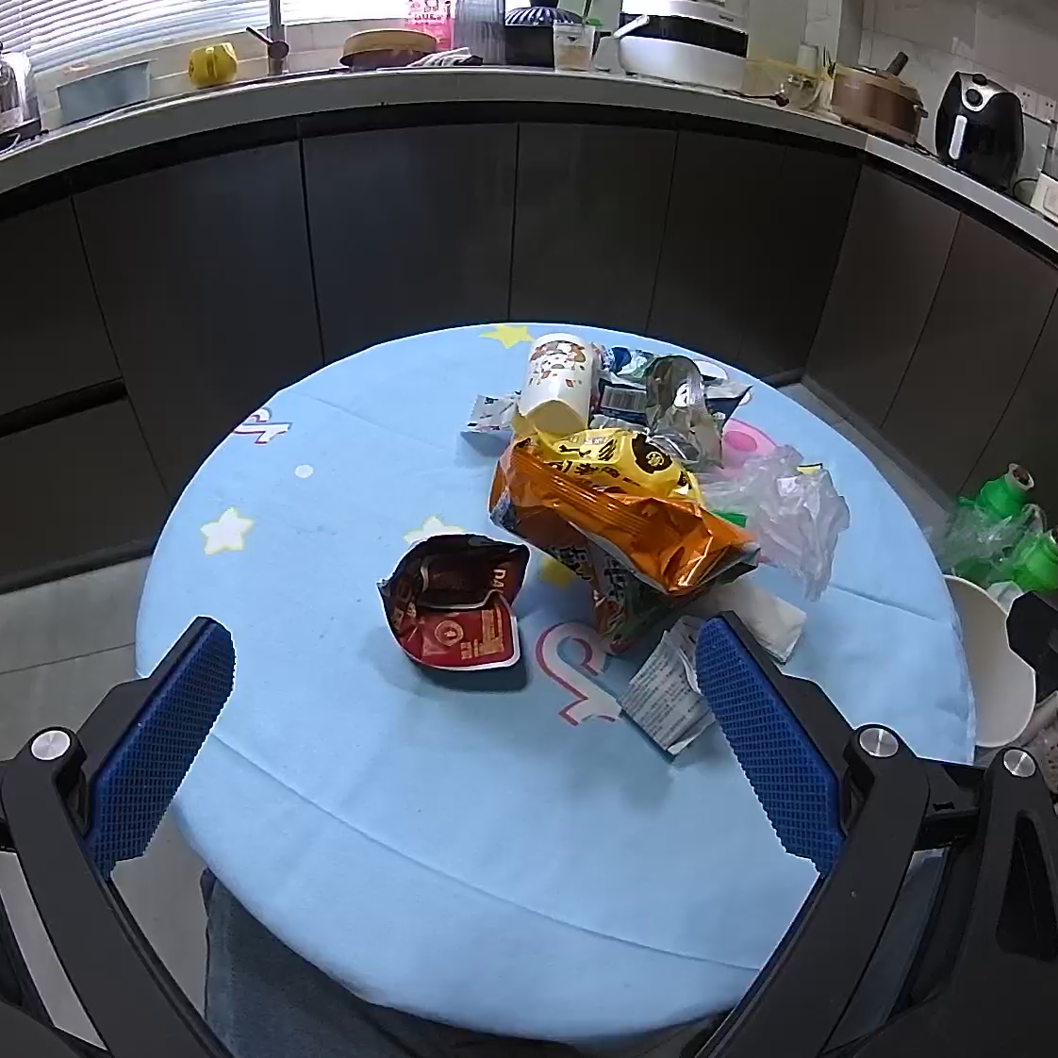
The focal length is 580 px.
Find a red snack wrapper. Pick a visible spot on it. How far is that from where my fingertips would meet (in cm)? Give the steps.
Where the fingertips would meet: at (468, 616), depth ≈ 13.1 cm
Red snack wrapper: at (449, 596), depth ≈ 30.9 cm
Ahead = object depth - fingertip depth = 30.9 - 13.1 = 17.8 cm
Right of the fingertips ≈ -1.1 cm
Down from the fingertips ≈ 3.6 cm
Total distance = √(ahead² + right² + down²) = √(17.8² + (-1.1)² + 3.6²) = 18.2 cm
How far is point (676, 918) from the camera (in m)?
0.184
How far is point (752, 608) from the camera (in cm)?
30.0
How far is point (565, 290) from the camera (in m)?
1.044
